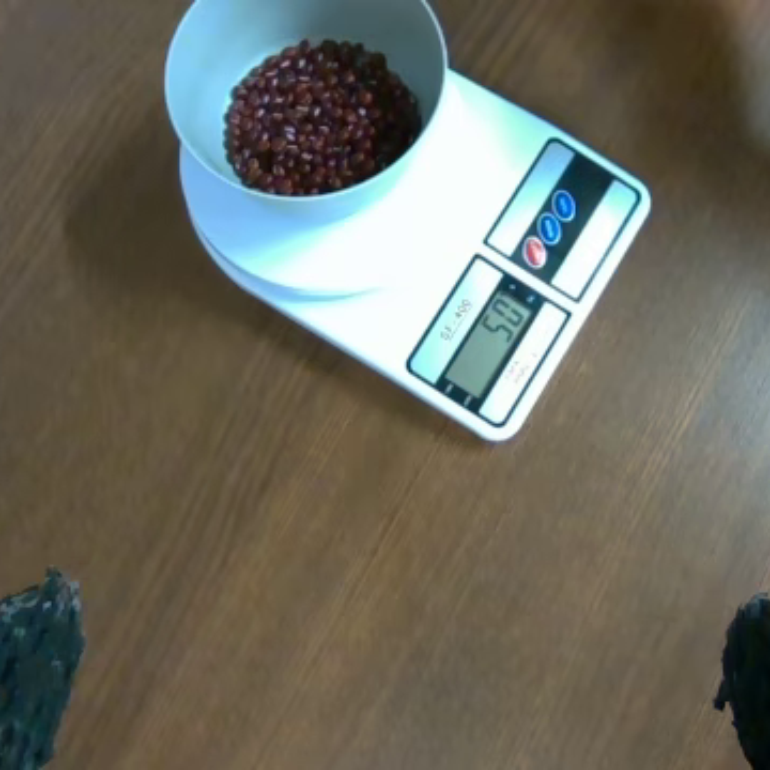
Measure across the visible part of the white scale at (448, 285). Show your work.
Real span ≈ 15.1 cm
Edges: (323, 336), (477, 87)
Span in the image = √((477 − 323)² + (336 − 87)²) = 293 px
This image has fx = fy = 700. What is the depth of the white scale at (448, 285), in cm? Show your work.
Depth = focal length × real span ÷ span in the image = 700 × 15.1 ÷ 293 = 36.1 cm
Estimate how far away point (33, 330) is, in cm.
36.6
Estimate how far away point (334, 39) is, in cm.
33.9
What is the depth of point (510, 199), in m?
0.345
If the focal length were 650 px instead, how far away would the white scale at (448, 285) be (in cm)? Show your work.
Depth = focal length × real span ÷ span in the image = 650 × 15.1 ÷ 293 = 33.5 cm
